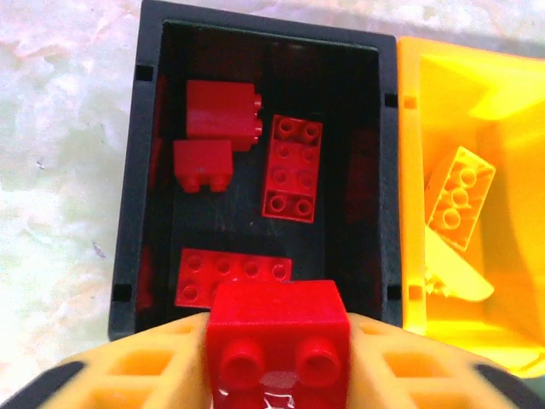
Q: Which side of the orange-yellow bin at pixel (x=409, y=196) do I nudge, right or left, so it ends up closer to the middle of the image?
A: Right
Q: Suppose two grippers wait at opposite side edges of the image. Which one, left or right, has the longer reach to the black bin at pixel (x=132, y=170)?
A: Right
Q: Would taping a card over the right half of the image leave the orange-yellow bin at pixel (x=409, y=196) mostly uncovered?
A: No
